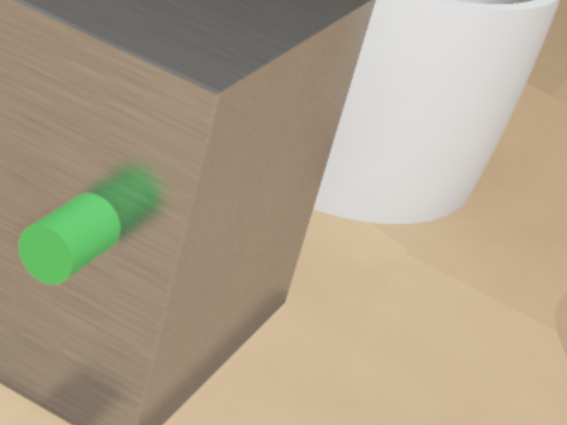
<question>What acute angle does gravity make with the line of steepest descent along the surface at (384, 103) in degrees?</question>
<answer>About 4 deg</answer>
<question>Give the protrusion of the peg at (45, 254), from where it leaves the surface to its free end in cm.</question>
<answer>About 1.4 cm</answer>
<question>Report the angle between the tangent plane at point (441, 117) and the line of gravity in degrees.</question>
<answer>About 4 deg</answer>
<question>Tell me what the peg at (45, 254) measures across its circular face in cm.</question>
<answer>About 1.1 cm</answer>
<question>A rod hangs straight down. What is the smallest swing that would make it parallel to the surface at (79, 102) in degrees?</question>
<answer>About 0 deg</answer>
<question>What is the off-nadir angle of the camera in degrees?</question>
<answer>About 59 deg</answer>
